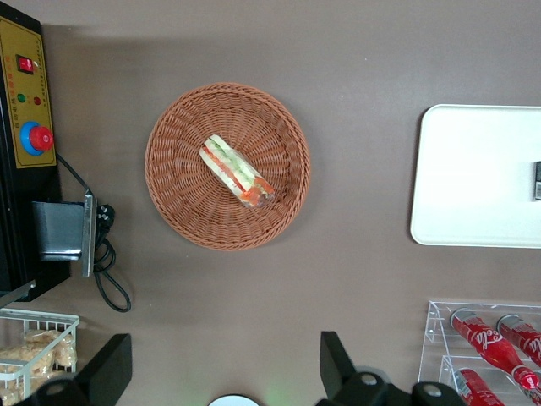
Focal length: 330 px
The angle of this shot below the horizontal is 81 deg.
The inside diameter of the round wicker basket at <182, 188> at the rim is 10.7 inches.
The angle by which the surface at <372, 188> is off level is 0 deg.
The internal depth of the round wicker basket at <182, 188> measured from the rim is 1.6 inches.
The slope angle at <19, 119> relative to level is 86 deg.
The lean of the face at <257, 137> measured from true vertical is 89 deg.
